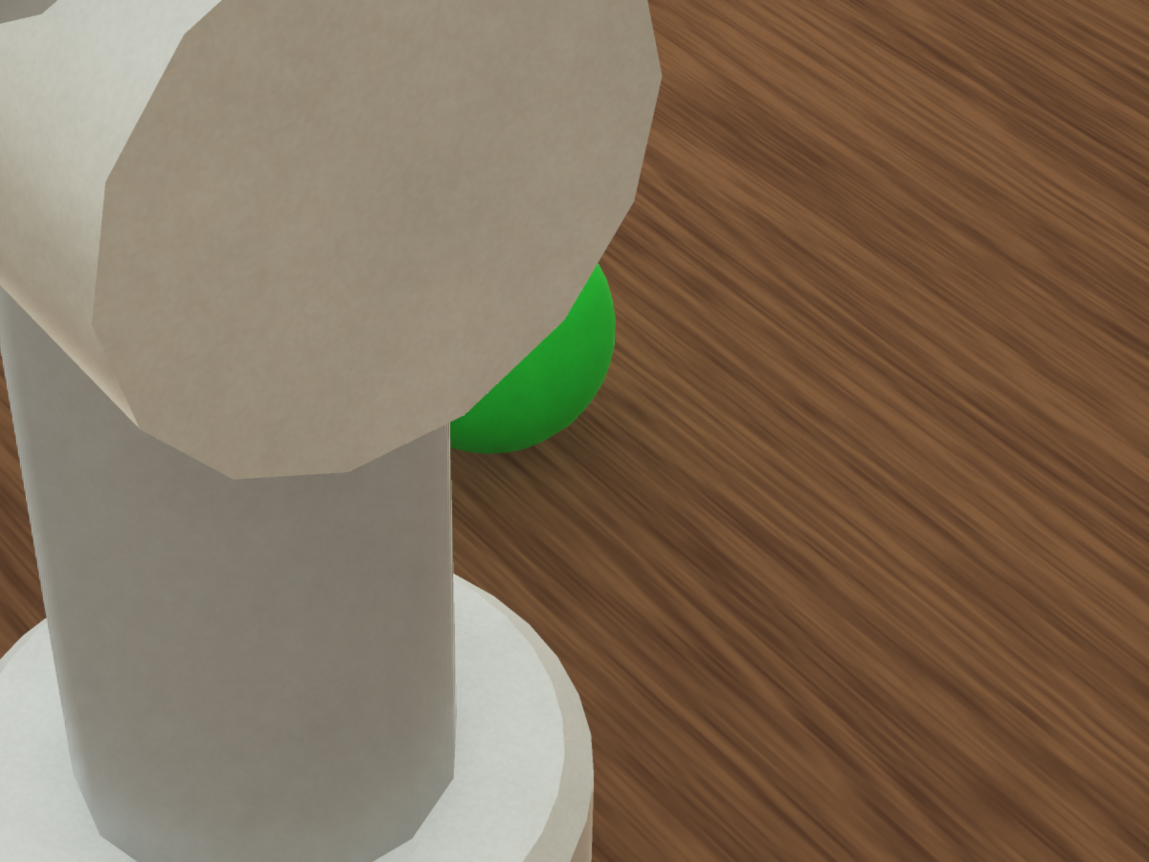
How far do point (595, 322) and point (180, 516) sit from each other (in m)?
0.150

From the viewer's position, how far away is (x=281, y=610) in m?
0.297

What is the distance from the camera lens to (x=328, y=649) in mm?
303

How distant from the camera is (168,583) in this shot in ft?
0.963

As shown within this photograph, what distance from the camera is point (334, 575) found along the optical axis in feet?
0.973

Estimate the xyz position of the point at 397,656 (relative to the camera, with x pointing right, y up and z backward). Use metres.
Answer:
(-0.021, -0.027, -0.313)

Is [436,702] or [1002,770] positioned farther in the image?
[1002,770]

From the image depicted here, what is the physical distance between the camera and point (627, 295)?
47.9cm

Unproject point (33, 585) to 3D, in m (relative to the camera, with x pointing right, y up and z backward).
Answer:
(-0.088, -0.025, -0.420)

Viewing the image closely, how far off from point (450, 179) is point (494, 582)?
17.3cm

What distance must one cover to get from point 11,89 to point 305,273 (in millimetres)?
33

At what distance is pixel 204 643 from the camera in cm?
29.9

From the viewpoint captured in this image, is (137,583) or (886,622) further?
(886,622)

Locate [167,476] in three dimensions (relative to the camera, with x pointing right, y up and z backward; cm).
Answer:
(-4.5, -0.5, -28.2)

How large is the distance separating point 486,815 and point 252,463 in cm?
9.4

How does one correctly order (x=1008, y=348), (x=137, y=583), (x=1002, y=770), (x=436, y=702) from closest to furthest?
(x=137, y=583) → (x=436, y=702) → (x=1002, y=770) → (x=1008, y=348)

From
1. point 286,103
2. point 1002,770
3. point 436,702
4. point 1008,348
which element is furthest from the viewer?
point 1008,348

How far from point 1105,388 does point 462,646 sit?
153 millimetres

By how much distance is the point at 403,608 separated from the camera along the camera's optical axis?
30.8 cm

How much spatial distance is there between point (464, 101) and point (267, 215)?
0.023 m

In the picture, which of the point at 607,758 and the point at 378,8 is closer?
the point at 378,8

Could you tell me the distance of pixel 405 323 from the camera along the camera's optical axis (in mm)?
264

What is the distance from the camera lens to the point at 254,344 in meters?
0.252
